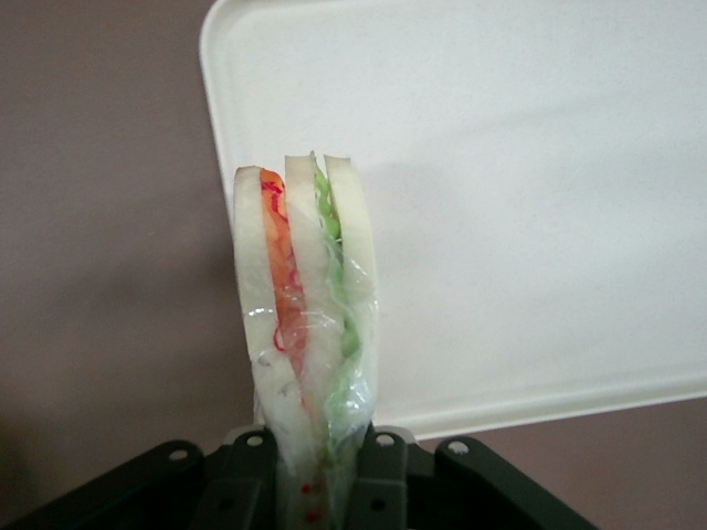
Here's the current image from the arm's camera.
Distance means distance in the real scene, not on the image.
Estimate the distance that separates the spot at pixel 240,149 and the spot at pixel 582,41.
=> 201 mm
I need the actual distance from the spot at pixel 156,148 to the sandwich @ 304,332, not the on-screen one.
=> 167 mm
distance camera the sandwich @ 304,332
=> 134 mm
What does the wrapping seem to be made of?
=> Clear, thin plastic film.
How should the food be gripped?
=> Gently, to avoid squashing it.
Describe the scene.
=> A black gripper is at the bottom of the view, with a sandwich in clear wrap between its jaws. The sandwich has white bread with red-orange and green fillings. Behind it, a white tray with a rounded corner rests on a plain brownish surface.
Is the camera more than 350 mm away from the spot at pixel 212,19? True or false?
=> false
